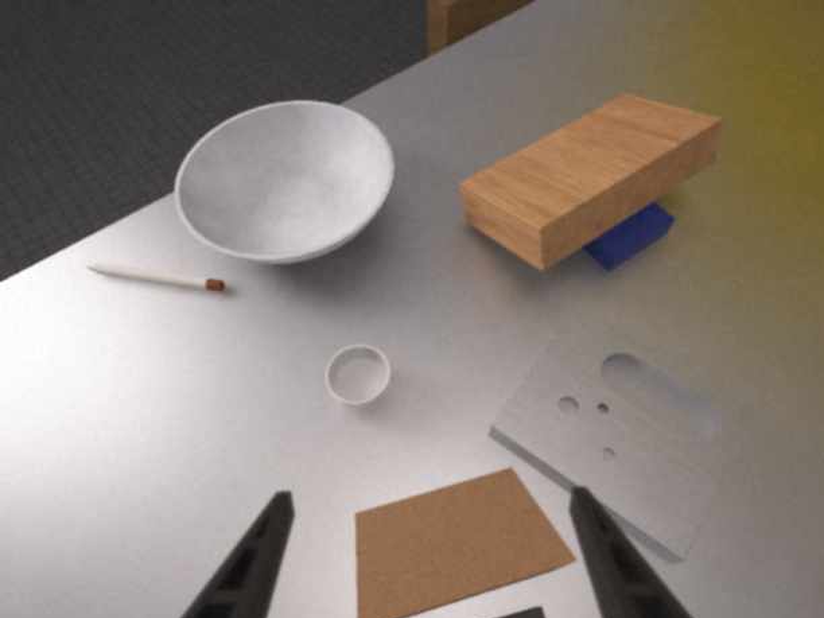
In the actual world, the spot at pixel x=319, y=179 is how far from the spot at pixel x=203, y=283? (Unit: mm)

~123 millimetres

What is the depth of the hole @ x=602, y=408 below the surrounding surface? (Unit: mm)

~7 millimetres

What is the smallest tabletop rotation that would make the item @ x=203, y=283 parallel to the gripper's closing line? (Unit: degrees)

~11°

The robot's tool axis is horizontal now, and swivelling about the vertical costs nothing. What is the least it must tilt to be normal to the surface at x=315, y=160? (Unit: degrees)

~60°

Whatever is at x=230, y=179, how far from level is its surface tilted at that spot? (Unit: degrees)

~39°

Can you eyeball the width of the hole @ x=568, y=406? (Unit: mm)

~12 millimetres

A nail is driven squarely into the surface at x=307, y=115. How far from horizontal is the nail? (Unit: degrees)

~27°

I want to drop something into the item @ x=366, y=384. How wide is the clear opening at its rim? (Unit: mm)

~36 millimetres

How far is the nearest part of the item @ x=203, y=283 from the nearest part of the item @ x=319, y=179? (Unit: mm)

~22 millimetres

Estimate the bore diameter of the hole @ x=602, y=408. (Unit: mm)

~6 millimetres

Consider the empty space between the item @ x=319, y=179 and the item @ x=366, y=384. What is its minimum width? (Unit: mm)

~67 millimetres

